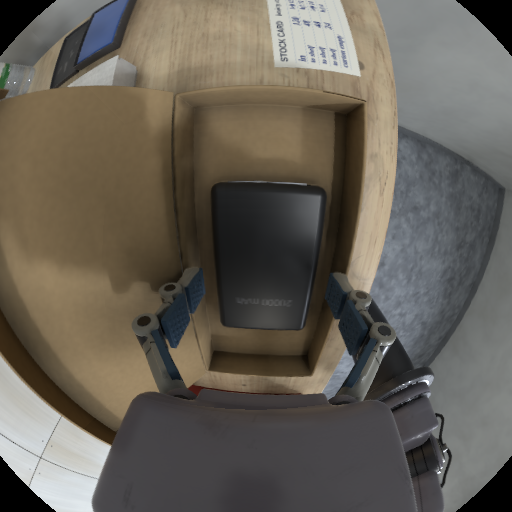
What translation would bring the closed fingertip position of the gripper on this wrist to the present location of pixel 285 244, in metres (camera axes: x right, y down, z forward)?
(0.015, -0.032, 0.008)

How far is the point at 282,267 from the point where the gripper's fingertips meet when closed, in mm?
25

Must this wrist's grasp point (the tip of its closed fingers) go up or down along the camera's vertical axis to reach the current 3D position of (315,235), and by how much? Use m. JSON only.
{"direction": "up", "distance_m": 0.038}

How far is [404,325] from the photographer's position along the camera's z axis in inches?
51.24

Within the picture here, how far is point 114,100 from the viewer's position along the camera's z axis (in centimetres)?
6.3

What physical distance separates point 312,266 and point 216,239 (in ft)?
0.258

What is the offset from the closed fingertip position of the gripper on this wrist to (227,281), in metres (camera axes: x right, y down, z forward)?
(-0.031, -0.001, 0.024)

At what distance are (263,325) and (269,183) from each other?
12.8cm

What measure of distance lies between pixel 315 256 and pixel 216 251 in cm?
7.8

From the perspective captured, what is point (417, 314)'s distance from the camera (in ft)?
4.100

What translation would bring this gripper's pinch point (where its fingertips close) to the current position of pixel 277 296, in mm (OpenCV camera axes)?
(12, 12, 28)

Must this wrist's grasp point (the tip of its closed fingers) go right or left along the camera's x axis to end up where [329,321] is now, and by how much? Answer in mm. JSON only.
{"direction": "right", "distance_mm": 61}

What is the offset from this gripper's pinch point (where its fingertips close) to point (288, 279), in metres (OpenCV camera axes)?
(0.020, -0.004, 0.020)

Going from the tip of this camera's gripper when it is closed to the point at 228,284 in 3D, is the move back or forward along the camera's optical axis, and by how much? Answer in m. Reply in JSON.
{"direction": "forward", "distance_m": 0.025}

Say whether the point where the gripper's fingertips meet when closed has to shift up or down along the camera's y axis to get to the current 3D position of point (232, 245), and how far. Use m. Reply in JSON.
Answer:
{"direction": "up", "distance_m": 0.031}

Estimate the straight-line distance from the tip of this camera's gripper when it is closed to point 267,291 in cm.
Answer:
2.7

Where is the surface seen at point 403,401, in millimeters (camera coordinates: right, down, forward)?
(233, 230, 184)

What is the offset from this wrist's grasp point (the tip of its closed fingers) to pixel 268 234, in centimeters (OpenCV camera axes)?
(0.2, -3.9, 0.5)

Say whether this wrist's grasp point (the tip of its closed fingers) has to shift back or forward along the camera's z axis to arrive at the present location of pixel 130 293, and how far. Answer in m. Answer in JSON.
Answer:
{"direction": "back", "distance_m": 0.028}

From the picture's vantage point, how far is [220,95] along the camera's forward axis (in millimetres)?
101
